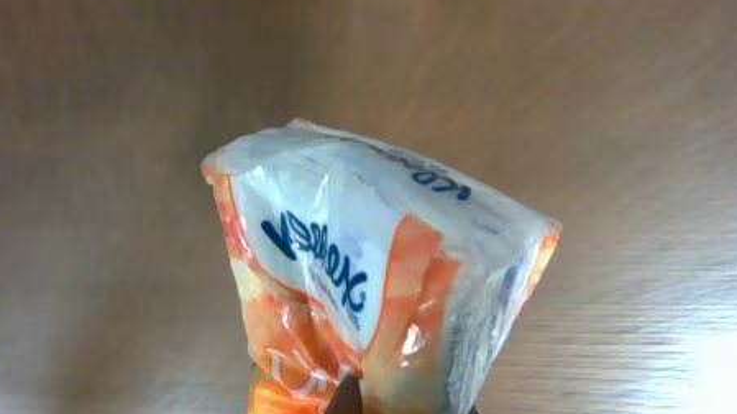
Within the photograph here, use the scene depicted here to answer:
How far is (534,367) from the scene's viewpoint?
0.546 ft

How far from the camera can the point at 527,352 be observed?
166 millimetres

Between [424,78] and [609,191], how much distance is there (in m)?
0.061

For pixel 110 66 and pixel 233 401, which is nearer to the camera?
pixel 110 66

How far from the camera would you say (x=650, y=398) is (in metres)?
0.161

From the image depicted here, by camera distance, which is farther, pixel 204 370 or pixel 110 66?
pixel 204 370

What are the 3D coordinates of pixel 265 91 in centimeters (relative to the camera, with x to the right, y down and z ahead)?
(-3.0, -3.4, 15.9)

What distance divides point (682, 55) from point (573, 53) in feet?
0.089

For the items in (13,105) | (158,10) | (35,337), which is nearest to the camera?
(158,10)

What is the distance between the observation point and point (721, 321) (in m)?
0.149

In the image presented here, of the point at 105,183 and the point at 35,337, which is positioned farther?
the point at 35,337

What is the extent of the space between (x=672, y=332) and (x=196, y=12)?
169 mm

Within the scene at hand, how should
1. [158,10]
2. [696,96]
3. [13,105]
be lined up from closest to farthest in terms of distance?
1. [696,96]
2. [158,10]
3. [13,105]

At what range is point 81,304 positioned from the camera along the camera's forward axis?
0.649 ft

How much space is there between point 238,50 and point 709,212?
0.141 meters

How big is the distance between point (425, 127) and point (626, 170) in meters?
0.057

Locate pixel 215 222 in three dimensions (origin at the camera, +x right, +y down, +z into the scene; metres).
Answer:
(-0.049, 0.005, 0.175)

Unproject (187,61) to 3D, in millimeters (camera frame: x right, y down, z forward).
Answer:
(-53, -43, 162)

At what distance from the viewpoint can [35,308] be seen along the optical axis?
20.3cm

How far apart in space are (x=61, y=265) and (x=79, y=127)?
2.05 inches

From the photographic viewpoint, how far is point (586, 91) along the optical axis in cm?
14.0

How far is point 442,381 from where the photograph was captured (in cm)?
6.7

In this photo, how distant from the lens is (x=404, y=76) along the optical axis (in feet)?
0.490
